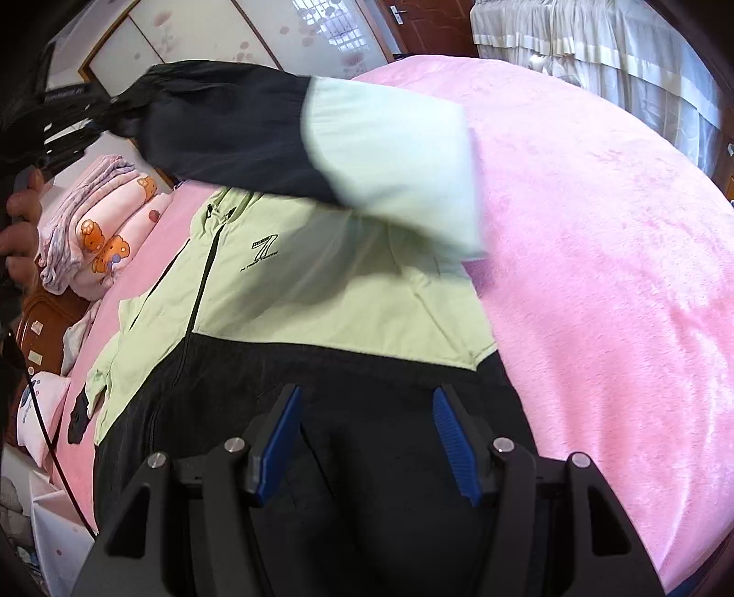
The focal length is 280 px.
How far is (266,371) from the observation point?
17.6cm

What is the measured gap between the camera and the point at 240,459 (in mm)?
69

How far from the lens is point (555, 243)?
0.146 meters

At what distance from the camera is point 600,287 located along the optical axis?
119 mm

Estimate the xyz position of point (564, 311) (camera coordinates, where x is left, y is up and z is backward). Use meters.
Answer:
(-0.106, 0.003, -0.124)

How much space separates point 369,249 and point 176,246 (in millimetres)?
601

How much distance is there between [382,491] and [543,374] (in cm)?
9.4

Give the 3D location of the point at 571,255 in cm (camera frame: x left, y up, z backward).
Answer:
(-12.6, 3.8, -13.7)

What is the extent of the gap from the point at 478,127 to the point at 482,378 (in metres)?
0.291

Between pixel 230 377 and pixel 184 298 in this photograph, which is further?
pixel 184 298

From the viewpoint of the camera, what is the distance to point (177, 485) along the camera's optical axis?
58 mm

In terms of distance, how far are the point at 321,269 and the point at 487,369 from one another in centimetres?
14.1

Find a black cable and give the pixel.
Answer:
(46, 436)

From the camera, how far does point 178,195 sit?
1.090 metres

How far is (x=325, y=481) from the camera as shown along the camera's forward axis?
0.395 feet

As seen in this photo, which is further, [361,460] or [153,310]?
[153,310]

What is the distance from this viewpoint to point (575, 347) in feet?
0.371
